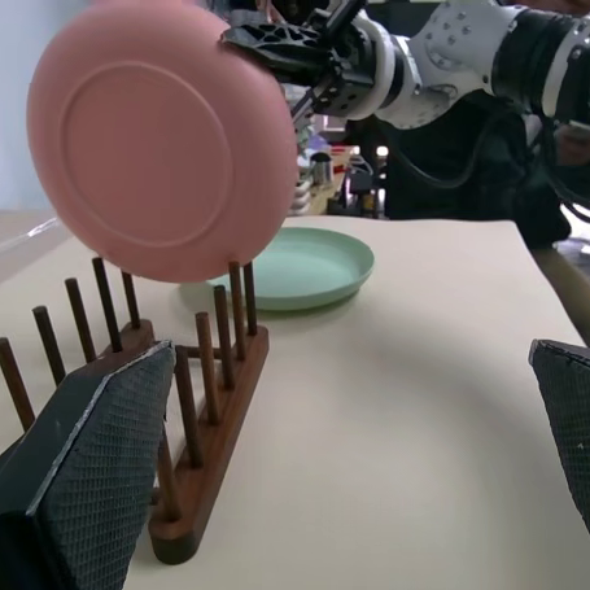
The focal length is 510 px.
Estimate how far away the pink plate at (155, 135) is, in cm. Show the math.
Actual size ≈ 17.5 cm
Opposite edges: (64, 30), (258, 253)
Size in the image = √((258 − 64)² + (253 − 30)²) = 296 px
Distance = focal length × actual size / size in the image = 510 × 17.5 / 296 = 30.2 cm
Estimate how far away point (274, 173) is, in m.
0.32
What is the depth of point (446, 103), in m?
0.41
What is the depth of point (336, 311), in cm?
47.7
